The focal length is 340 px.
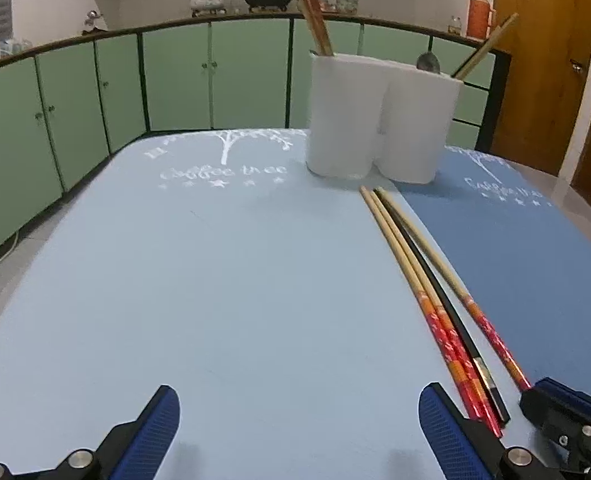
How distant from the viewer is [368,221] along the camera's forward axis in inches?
10.90

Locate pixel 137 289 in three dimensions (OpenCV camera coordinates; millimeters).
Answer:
(-100, 29, 199)

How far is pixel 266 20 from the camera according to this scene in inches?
62.95

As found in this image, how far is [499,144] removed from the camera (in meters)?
2.213

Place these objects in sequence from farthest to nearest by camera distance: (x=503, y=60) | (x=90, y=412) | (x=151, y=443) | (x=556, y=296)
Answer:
(x=503, y=60), (x=556, y=296), (x=90, y=412), (x=151, y=443)

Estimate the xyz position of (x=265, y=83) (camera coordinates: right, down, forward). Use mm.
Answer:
(-172, -908, 1818)

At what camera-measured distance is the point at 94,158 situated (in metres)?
1.565

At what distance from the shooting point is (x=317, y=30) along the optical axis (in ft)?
0.824

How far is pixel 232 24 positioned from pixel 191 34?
0.256m

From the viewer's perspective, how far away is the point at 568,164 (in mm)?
2084

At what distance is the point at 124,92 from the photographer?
5.650 feet

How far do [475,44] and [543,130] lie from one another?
3.708 ft

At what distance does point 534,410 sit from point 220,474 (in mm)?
154

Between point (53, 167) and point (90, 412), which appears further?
point (53, 167)

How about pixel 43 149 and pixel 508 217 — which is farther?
pixel 43 149

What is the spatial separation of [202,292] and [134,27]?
9.406 feet

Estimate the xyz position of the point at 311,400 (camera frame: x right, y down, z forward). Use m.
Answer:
(0.008, 0.073, 0.144)

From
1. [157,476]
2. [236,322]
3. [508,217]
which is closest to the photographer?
[157,476]

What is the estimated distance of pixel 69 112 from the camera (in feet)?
4.239

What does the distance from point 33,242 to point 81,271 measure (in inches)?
51.41

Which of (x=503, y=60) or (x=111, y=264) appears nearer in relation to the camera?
(x=111, y=264)

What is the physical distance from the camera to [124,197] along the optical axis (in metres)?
0.300

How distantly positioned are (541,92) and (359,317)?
8.978 ft
